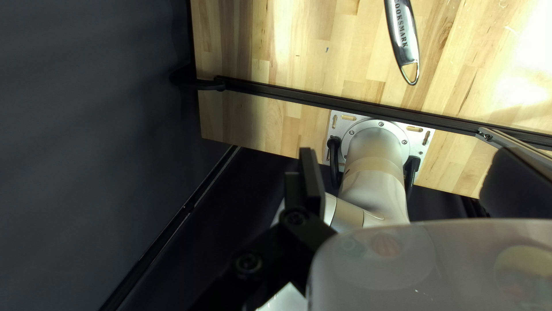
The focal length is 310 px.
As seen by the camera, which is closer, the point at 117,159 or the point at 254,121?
the point at 117,159

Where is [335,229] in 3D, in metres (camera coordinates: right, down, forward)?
(0.066, 0.077, 0.337)

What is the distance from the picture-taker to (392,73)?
1.700ft

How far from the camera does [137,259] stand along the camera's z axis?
2.354ft

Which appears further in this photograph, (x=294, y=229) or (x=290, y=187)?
(x=290, y=187)

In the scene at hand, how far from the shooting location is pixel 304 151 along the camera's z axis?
13.6 centimetres

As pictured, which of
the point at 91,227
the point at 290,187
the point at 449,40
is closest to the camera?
the point at 290,187

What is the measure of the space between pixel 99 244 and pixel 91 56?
342mm

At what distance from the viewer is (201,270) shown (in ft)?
2.52

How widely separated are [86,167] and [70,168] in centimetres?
3.1

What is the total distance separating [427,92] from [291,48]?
0.801 ft

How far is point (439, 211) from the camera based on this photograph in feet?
2.84

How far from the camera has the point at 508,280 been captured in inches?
2.49

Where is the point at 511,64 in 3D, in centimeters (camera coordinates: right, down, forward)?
(35.6, -14.2, 46.2)

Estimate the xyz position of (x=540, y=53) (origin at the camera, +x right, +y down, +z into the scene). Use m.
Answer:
(0.386, -0.153, 0.444)

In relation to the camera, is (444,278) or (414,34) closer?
(444,278)

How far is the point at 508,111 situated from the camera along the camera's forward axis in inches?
19.56

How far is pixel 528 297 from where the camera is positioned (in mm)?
60

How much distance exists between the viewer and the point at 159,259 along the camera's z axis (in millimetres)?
790

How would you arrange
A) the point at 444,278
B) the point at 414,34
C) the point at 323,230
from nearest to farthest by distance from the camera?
1. the point at 444,278
2. the point at 323,230
3. the point at 414,34

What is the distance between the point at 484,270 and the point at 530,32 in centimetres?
52.8

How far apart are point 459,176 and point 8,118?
71.3 cm

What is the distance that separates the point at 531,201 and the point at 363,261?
0.10 meters
